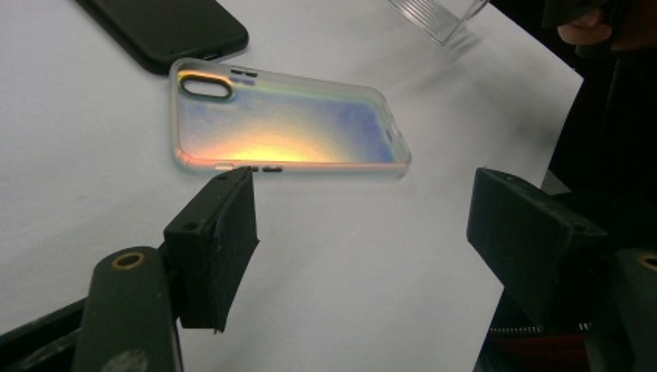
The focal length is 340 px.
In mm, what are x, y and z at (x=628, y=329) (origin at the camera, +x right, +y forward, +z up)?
(50, 56, -24)

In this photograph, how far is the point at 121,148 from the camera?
6.38 inches

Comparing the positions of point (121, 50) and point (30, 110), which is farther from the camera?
point (121, 50)

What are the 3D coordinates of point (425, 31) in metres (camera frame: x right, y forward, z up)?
(0.105, 0.362, 0.167)

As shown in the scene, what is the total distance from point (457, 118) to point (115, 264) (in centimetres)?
28.9

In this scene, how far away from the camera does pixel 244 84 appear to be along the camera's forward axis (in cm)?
21.7

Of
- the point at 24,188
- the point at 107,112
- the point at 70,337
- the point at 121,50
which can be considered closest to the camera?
the point at 70,337

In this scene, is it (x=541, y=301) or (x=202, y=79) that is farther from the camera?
(x=202, y=79)

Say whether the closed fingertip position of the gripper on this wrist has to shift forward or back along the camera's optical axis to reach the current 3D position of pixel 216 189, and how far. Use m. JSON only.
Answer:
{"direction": "back", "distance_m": 0.026}

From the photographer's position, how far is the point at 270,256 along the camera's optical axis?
163mm

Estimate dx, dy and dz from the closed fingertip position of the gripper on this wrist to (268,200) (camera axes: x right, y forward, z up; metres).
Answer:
(-0.042, 0.068, -0.006)

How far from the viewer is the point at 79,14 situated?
7.65 inches

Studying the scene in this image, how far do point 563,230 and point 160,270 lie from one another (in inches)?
3.20

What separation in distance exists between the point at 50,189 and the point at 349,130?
16.5 cm

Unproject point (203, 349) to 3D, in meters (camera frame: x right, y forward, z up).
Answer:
(-0.049, 0.132, -0.065)

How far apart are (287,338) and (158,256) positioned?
0.310 ft

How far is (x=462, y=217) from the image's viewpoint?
23.2cm

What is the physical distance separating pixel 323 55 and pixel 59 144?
0.613 feet

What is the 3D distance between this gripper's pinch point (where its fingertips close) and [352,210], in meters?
0.087

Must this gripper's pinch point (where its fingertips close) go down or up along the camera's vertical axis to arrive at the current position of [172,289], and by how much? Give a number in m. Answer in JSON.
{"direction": "down", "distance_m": 0.018}

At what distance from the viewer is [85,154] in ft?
0.505

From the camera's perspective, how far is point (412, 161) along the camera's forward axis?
24.2 cm

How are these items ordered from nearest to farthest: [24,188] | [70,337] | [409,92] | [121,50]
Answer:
[70,337]
[24,188]
[121,50]
[409,92]

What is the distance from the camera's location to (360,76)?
0.273m

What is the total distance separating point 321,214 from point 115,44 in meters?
0.155

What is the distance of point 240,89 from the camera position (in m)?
0.213

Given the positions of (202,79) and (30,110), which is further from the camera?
(202,79)
